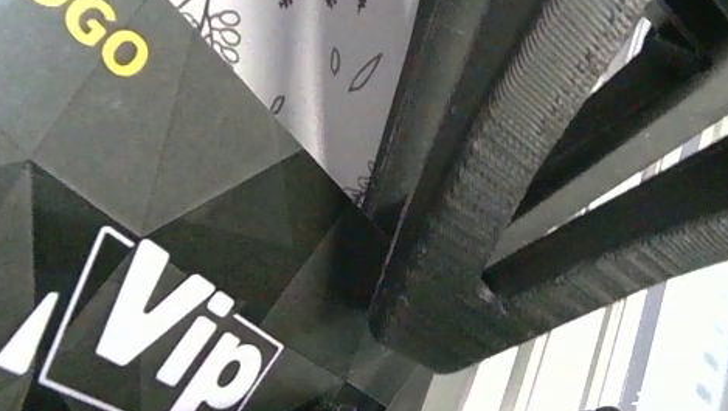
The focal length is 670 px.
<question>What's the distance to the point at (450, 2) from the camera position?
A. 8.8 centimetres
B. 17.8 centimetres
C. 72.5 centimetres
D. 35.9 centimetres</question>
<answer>A</answer>
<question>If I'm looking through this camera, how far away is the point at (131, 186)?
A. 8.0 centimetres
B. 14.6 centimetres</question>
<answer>A</answer>
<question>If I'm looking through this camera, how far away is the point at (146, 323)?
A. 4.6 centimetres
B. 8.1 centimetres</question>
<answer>B</answer>
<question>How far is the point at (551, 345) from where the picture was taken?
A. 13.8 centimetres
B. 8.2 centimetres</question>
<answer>A</answer>
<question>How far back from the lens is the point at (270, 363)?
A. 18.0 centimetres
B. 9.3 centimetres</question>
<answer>B</answer>
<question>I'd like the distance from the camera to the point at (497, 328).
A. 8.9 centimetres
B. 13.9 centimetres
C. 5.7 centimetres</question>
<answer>A</answer>
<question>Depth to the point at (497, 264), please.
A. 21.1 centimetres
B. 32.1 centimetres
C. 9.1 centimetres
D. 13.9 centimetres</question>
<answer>C</answer>
